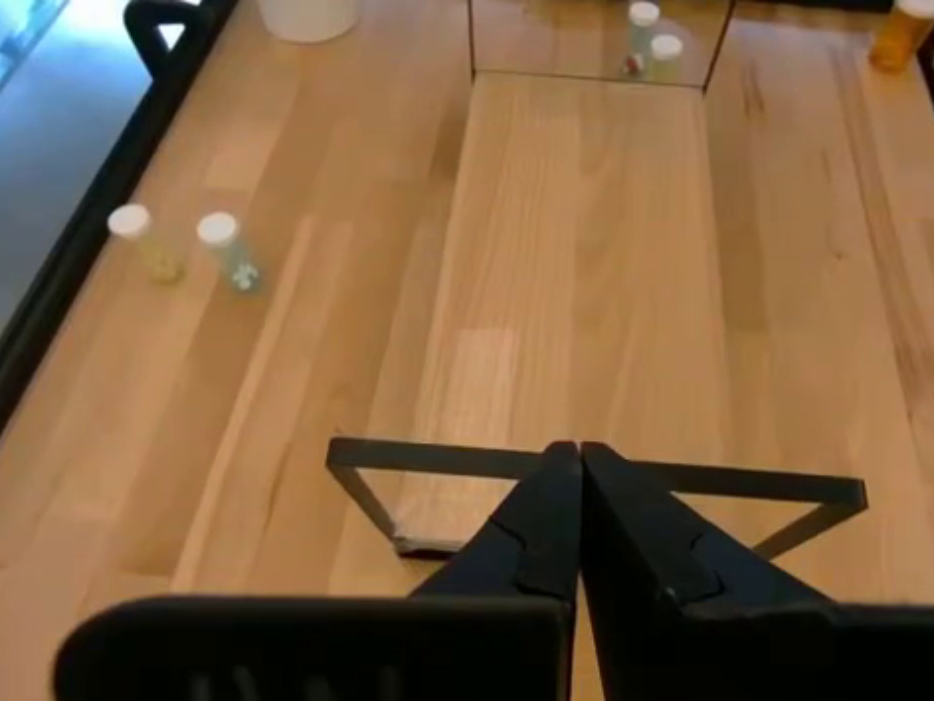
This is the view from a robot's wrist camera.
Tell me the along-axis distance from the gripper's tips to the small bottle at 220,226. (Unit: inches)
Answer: 13.5 in in the pointing direction.
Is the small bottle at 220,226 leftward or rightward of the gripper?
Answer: Easy: left.
